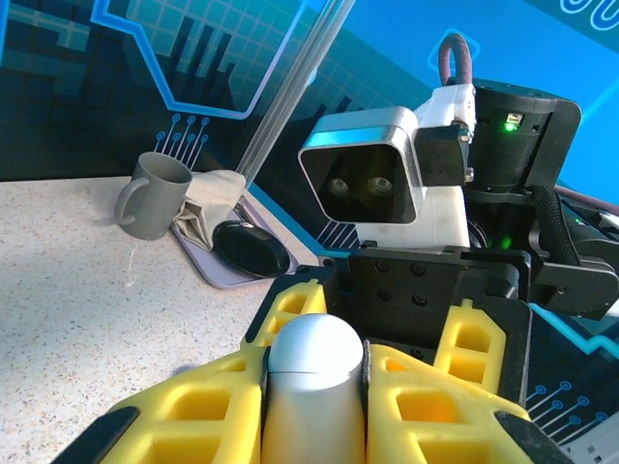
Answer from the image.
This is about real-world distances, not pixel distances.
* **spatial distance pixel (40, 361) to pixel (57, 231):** 7.9 inches
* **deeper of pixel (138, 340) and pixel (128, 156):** pixel (128, 156)
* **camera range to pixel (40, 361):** 14.7 inches
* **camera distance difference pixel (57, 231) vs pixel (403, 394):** 17.3 inches
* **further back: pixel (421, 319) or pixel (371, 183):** pixel (421, 319)
